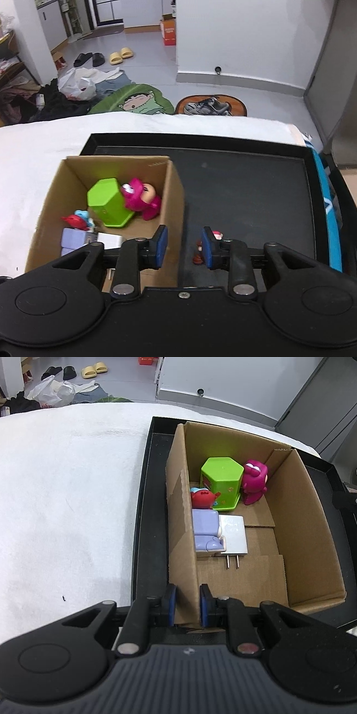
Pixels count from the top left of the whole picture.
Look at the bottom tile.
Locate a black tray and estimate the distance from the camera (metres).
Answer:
(147, 522), 0.250 metres

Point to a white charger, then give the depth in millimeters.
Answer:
[233, 536], 229 millimeters

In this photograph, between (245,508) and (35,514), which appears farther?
(245,508)

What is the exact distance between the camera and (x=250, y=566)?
23.6 cm

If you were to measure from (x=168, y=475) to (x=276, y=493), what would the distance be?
0.513ft

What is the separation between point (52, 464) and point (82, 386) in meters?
1.312

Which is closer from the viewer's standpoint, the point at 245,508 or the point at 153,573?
the point at 153,573

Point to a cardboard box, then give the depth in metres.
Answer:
(295, 522), 0.228 metres

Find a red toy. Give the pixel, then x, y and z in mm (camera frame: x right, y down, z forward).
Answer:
(203, 498), at (25, -37, 205)

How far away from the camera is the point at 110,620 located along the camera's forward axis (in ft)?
0.263

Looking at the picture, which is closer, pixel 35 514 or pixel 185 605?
pixel 185 605

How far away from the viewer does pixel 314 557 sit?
0.193 meters

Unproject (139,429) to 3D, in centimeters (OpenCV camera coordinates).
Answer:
(-6.9, -18.4, 31.9)

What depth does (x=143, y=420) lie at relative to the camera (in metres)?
0.329

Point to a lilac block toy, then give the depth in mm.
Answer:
(206, 530), 204 mm

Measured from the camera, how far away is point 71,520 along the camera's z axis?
9.14 inches

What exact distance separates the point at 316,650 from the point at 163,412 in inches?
16.44

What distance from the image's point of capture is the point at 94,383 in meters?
1.065

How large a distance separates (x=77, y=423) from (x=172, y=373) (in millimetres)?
1095

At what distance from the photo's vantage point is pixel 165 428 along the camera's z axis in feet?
1.052

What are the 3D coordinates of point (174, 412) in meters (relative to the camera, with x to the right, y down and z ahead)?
(-0.011, -0.247, 0.357)

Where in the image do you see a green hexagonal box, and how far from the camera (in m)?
(220, 480), 0.218 m

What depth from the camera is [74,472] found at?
0.261m
